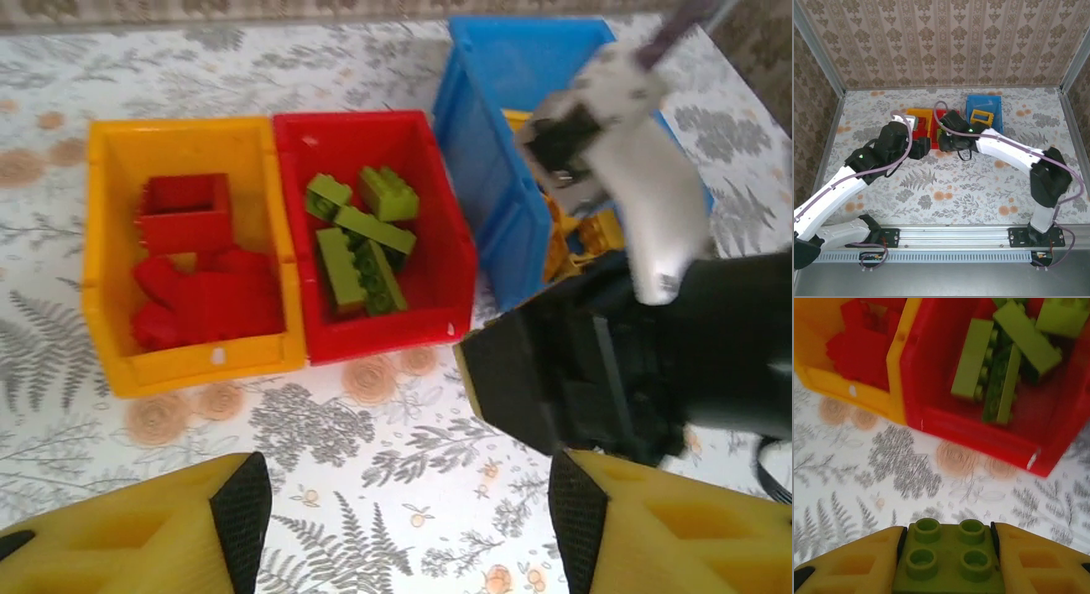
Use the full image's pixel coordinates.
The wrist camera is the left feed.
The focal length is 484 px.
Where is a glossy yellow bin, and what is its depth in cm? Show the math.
Location: (181, 129)
Opposite edges: (172, 120), (200, 382)
Apparent size = sqrt((200 - 172)^2 + (382 - 120)^2) = 263 px
Physical size: about 18.2 cm
Distance = focal length * physical size / apparent size = 484 * 18.2 / 263 = 33.5 cm
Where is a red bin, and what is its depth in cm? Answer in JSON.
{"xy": [371, 344], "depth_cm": 33.7}
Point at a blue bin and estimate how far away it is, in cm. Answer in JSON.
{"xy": [477, 161], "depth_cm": 39.0}
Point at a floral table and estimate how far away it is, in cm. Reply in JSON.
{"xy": [308, 433], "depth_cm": 33.6}
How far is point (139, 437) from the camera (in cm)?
31.4
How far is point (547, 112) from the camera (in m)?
0.15
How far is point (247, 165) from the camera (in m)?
0.37
